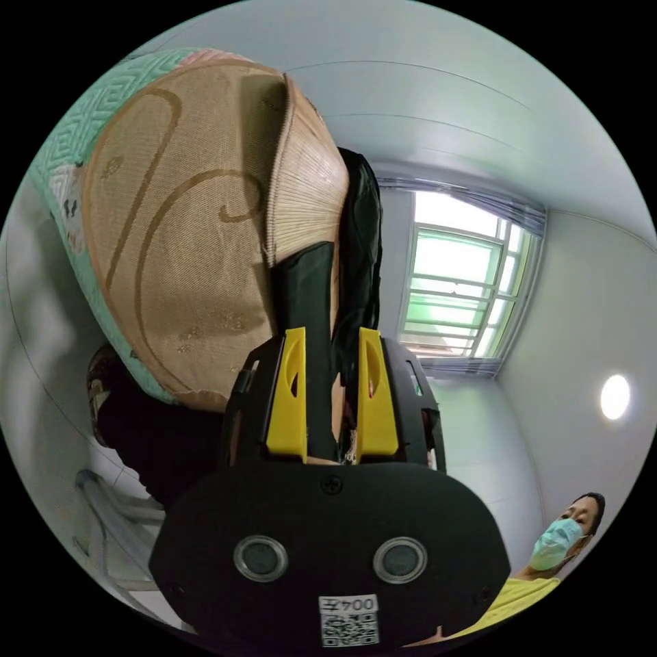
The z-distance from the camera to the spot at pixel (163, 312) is 0.16 m.
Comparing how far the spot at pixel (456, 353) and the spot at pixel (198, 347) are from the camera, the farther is the spot at pixel (456, 353).
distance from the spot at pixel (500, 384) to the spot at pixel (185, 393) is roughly 4.25 m
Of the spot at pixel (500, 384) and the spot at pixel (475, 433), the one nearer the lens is the spot at pixel (475, 433).
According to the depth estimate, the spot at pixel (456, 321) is 2.80 m from the camera.
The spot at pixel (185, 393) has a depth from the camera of 0.23 m.
